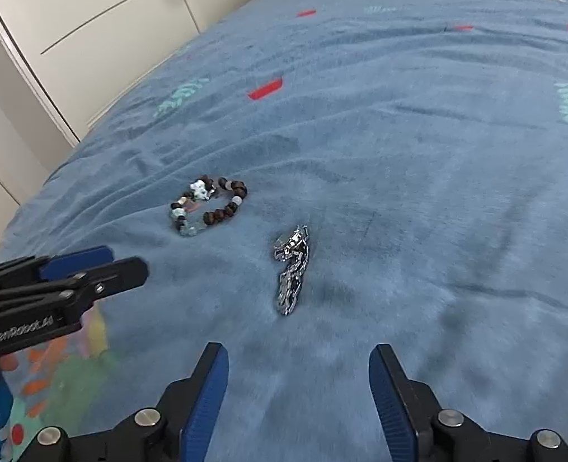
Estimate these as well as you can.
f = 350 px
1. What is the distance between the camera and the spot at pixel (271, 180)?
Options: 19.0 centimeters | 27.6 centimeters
27.6 centimeters
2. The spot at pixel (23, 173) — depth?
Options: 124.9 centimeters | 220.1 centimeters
124.9 centimeters
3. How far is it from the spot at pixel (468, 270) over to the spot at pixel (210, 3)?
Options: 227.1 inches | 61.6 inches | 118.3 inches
61.6 inches
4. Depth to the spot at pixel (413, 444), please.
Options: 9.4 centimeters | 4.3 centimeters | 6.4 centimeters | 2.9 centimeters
6.4 centimeters
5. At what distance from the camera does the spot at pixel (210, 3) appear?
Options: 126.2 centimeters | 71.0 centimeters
126.2 centimeters
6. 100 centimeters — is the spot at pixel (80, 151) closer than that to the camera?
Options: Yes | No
Yes
